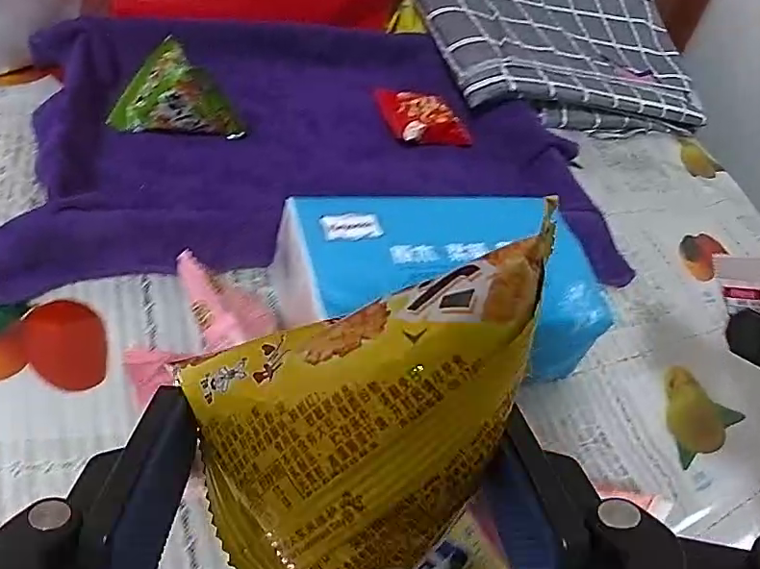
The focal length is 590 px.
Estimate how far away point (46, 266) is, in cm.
26.6
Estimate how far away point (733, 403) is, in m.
0.324
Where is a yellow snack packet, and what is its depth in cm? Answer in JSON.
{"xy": [350, 437], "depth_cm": 8.8}
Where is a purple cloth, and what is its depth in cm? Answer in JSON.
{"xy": [137, 225], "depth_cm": 27.2}
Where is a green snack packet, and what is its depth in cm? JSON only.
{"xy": [168, 94], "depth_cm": 33.1}
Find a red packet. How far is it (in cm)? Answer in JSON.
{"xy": [415, 116], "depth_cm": 40.5}
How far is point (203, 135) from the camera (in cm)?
37.2
